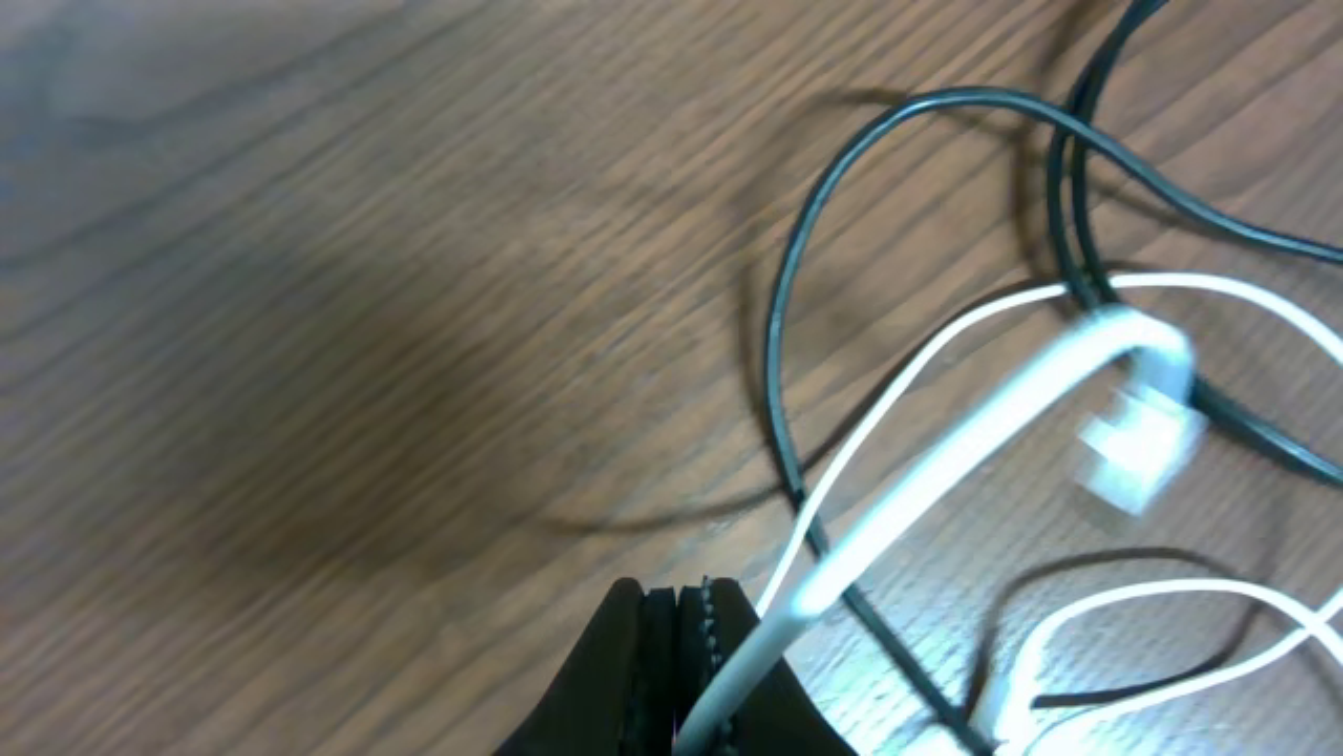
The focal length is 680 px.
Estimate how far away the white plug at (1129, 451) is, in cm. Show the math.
Physical size ≈ 3.5 cm
Endpoints: (1095, 492), (1173, 401)
Size in the image = √((1173 − 1095)² + (492 − 401)²) = 120 px
Distance = focal length × physical size / size in the image = 680 × 3.5 / 120 = 19.8 cm
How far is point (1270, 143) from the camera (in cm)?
20.6
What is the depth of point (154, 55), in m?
0.194
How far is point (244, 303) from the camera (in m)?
0.184
